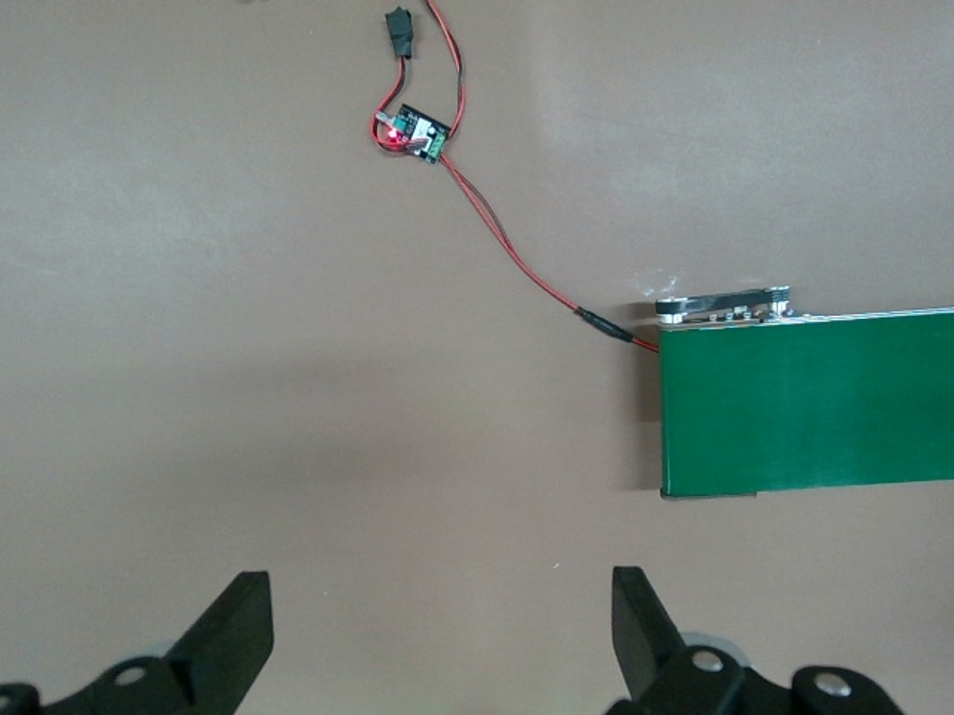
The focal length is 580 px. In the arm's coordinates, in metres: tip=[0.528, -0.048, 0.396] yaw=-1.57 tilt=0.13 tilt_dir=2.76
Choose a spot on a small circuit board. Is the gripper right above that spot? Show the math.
Small circuit board: at (415, 127)
Going straight down, the gripper lands at: (491, 341)
Offset right in the image ≈ -0.066 m
Offset up in the image ≈ 0.196 m
Image right, in the arm's axes = (cos(yaw), sin(yaw)) = (cos(-1.57), sin(-1.57)) = (0.001, -1.000)
Image up, in the arm's axes = (-sin(yaw), cos(yaw)) = (1.000, 0.001)
Move = offset right · image right + offset up · image up = -0.066 · (0.001, -1.000) + 0.196 · (1.000, 0.001) = (0.196, 0.066) m
Target = tip + move = (0.528, -0.048) + (0.196, 0.066) = (0.724, 0.018) m
Length of the move = √(0.196² + 0.066²) = 0.207 m
Lined up (within 0.02 m)? 0.207 ≥ 0.02, so no
